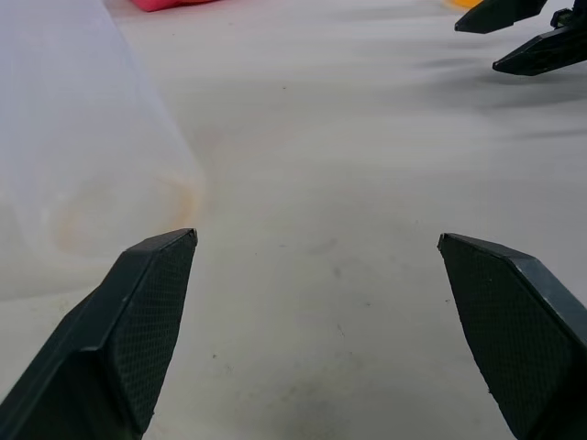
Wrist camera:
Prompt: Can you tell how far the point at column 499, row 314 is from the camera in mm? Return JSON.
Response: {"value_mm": 74}

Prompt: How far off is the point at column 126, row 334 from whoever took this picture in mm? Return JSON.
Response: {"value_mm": 61}

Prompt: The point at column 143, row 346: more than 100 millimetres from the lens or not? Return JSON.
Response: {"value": false}

